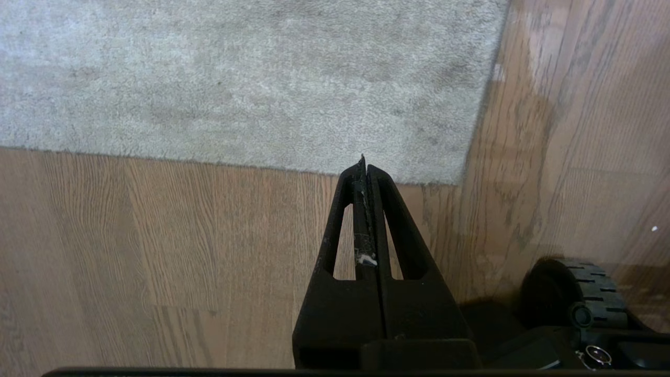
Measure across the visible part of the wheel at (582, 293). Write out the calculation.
Real size ≈ 13.9 cm
Edge pixels: (521, 292), (619, 294)
Apparent size = sqrt((619 - 521)^2 + (294 - 292)^2) = 98 px
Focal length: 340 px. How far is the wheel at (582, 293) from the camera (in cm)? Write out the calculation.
Distance = focal length * real size / apparent size = 340 * 13.9 / 98 = 48.2 cm
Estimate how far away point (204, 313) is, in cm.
61.3
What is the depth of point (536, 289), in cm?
51.8
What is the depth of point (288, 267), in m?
0.56
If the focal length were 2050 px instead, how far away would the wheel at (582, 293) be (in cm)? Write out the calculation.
Distance = focal length * real size / apparent size = 2050 * 13.9 / 98 = 290.8 cm
